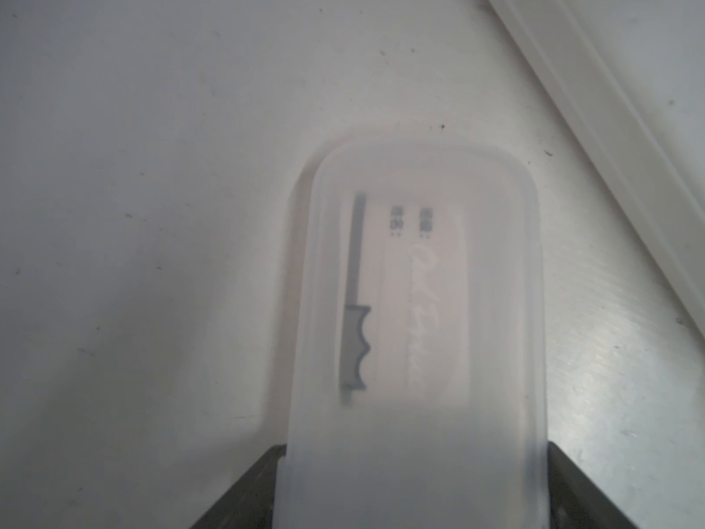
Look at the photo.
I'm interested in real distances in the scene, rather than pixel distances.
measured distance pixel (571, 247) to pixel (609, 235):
1.5 cm
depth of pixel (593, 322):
10.0 cm
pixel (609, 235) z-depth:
10.3 cm
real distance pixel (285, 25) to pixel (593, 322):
16.8 cm
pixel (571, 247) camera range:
10.4 cm
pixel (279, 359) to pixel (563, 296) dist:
10.8 cm
